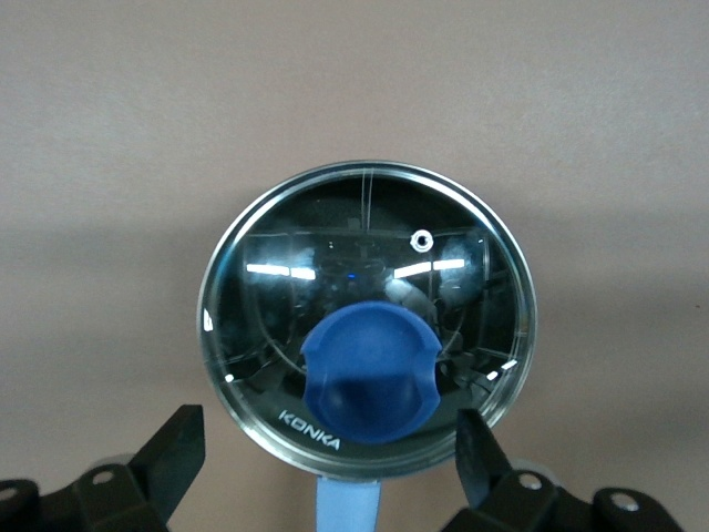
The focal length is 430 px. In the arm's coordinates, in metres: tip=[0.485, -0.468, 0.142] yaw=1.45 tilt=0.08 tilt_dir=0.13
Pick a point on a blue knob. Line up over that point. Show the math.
Blue knob: at (371, 374)
Where the gripper would land: (332, 419)
Offset right in the image: about 0.016 m
Offset up in the image: about 0.016 m
Image right, in the arm's axes = (cos(yaw), sin(yaw)) = (cos(1.45), sin(1.45)) = (0.121, 0.993)
Image up, in the arm's axes = (-sin(yaw), cos(yaw)) = (-0.993, 0.121)
Move = offset right * image right + offset up * image up = 0.016 * (0.121, 0.993) + 0.016 * (-0.993, 0.121) = (-0.014, 0.018) m
Target = tip + move = (0.485, -0.468) + (-0.014, 0.018) = (0.471, -0.450) m
Length of the move = sqrt((-0.014)^2 + 0.018^2) = 0.023 m
Already lined up (within 0.02 m)? 0.023 >= 0.02, so no
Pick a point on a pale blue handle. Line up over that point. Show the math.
Pale blue handle: at (351, 509)
Where the gripper would land: (332, 419)
Offset right in the image: about 0.006 m
Offset up in the image: about -0.085 m
Image right, in the arm's axes = (cos(yaw), sin(yaw)) = (cos(1.45), sin(1.45)) = (0.121, 0.993)
Image up, in the arm's axes = (-sin(yaw), cos(yaw)) = (-0.993, 0.121)
Move = offset right * image right + offset up * image up = 0.006 * (0.121, 0.993) + (-0.085) * (-0.993, 0.121) = (0.085, -0.004) m
Target = tip + move = (0.485, -0.468) + (0.085, -0.004) = (0.570, -0.472) m
Length of the move = sqrt(0.085^2 + (-0.004)^2) = 0.085 m
Already lined up (within 0.02 m)? 0.085 >= 0.02, so no
